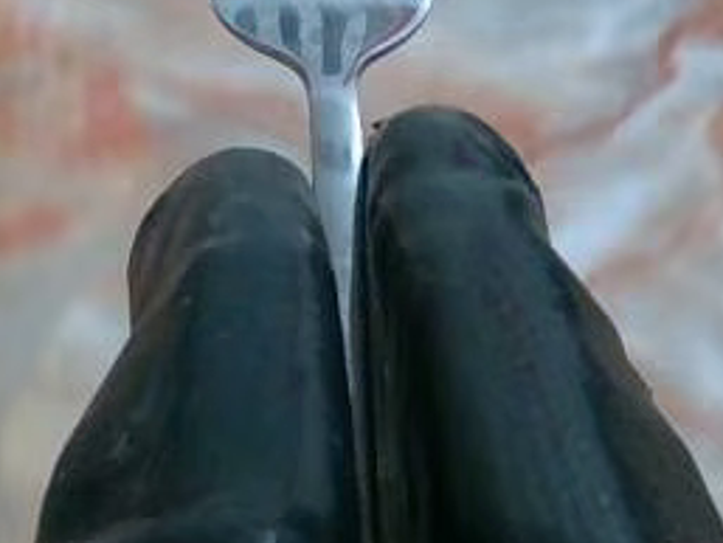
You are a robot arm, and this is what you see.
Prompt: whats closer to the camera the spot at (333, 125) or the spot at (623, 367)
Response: spot at (623, 367)

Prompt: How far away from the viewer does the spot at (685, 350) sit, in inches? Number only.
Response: 11.3

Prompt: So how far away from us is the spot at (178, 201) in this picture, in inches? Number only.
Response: 3.7

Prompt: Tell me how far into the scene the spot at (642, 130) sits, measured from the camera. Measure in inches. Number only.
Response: 15.0

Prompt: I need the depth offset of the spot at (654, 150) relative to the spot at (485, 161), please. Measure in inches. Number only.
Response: 10.8

